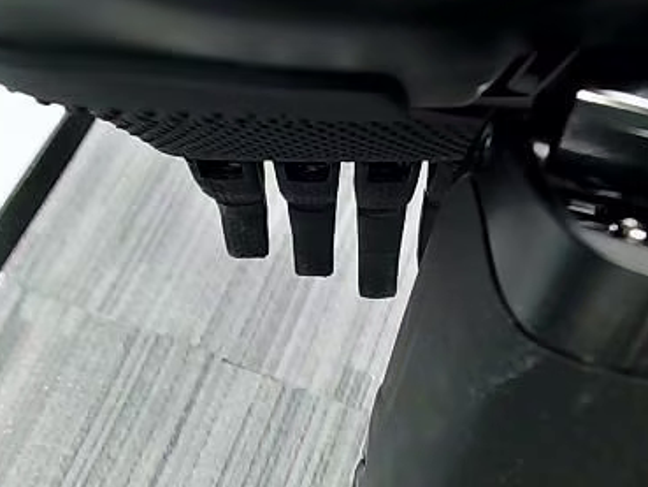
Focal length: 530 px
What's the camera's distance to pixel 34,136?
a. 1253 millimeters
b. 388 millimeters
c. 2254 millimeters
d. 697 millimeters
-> d
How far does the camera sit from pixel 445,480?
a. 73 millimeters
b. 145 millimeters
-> a
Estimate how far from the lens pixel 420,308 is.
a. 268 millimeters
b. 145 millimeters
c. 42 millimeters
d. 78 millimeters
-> d
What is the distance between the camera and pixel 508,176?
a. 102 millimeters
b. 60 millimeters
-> b
